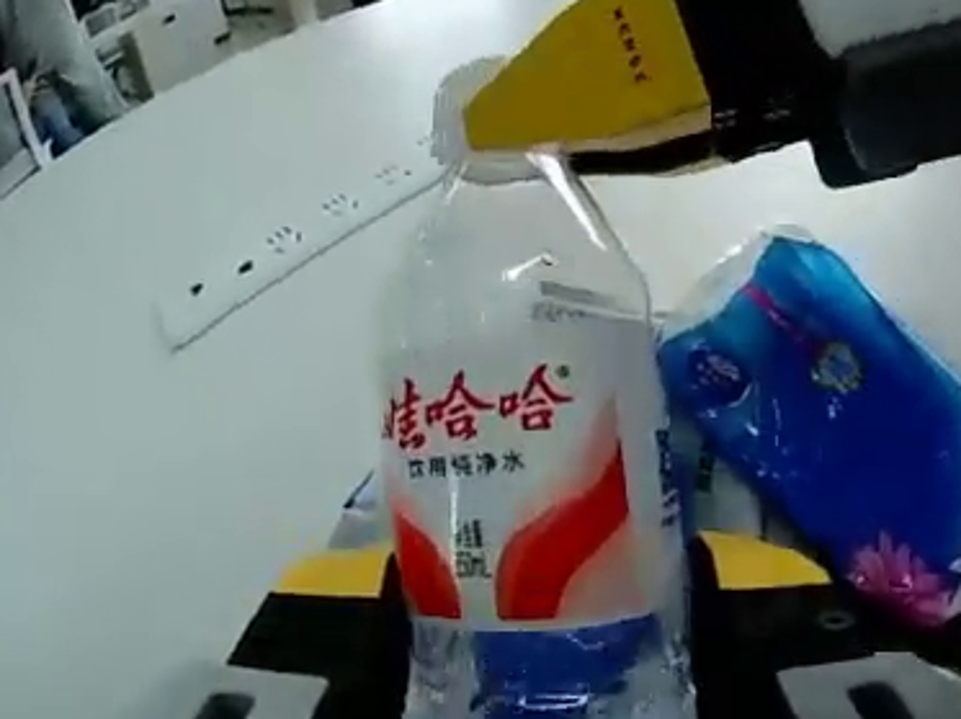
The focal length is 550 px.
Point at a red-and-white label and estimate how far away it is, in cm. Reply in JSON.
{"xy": [532, 506], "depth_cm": 8.3}
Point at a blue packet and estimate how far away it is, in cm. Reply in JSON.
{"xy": [910, 480], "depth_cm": 13.1}
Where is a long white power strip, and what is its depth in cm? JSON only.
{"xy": [194, 302], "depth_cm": 26.6}
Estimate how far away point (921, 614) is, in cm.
10.7
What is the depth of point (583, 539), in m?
0.082
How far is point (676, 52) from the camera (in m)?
0.072
